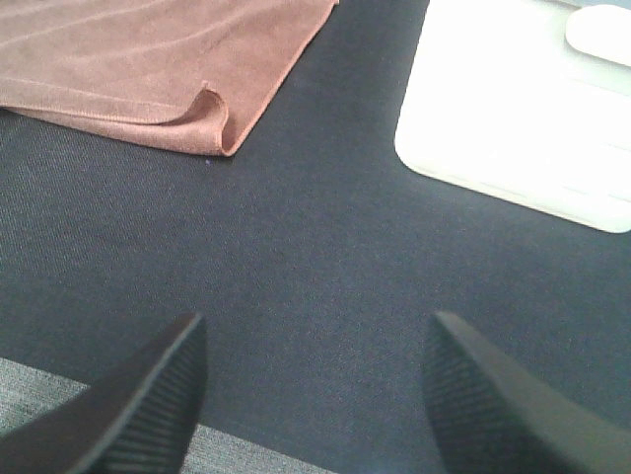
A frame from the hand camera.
What is the depth value of point (428, 227)?
40.8 cm

Estimate the distance from the camera to point (281, 124).
44.7 cm

How far away does point (573, 126) sit from the point where this was shot?
32.3 cm

